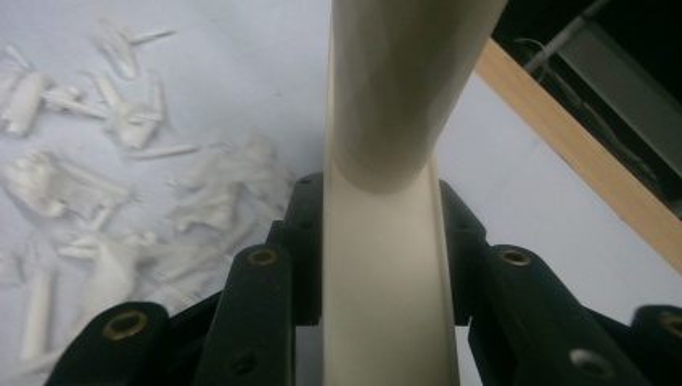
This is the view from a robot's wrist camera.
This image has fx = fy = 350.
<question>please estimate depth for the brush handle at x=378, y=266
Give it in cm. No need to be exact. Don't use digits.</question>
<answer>Eight centimetres</answer>
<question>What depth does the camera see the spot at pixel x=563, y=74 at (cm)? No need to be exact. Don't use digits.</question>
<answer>One hundred thirty-two centimetres</answer>
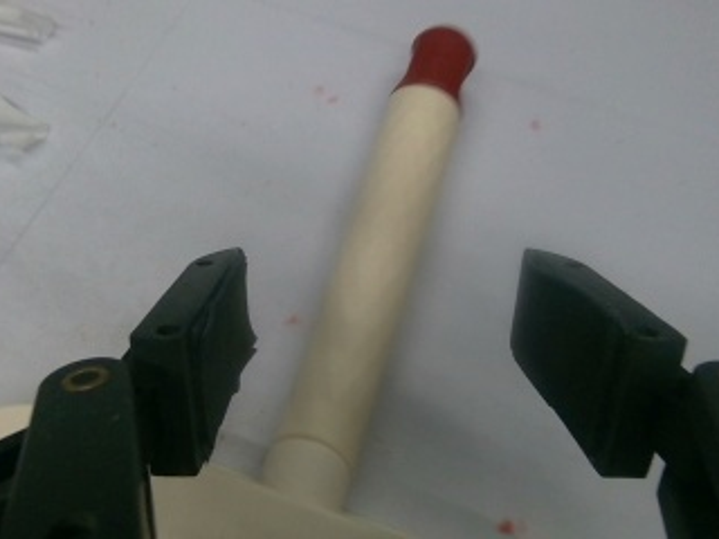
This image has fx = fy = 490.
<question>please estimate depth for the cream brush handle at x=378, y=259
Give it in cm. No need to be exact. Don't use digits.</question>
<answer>Fourteen centimetres</answer>
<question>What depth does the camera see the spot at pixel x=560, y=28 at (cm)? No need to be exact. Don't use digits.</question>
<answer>Nineteen centimetres</answer>
